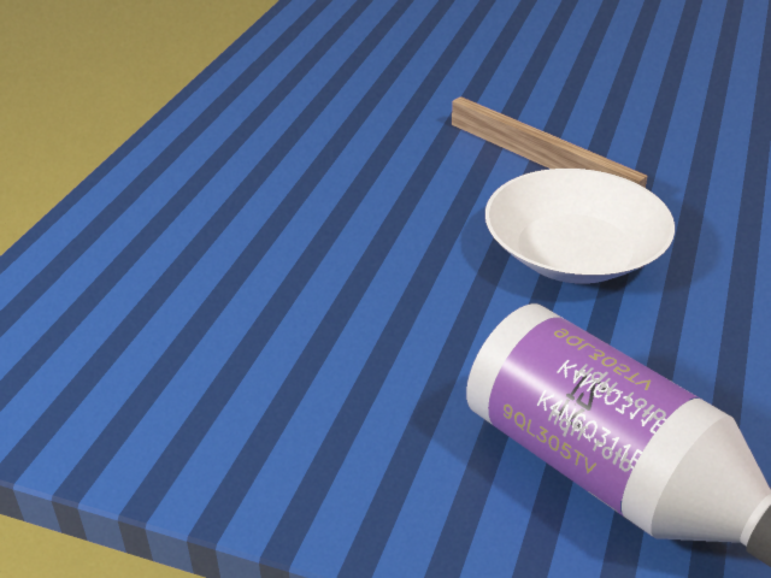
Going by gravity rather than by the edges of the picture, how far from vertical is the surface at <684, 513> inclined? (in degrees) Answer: 11
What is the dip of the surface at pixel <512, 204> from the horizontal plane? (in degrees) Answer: 47
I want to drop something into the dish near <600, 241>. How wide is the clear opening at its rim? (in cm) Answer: 11.6
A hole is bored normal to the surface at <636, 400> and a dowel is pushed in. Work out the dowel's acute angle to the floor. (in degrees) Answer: 78
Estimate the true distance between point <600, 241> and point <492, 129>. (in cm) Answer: 15.0
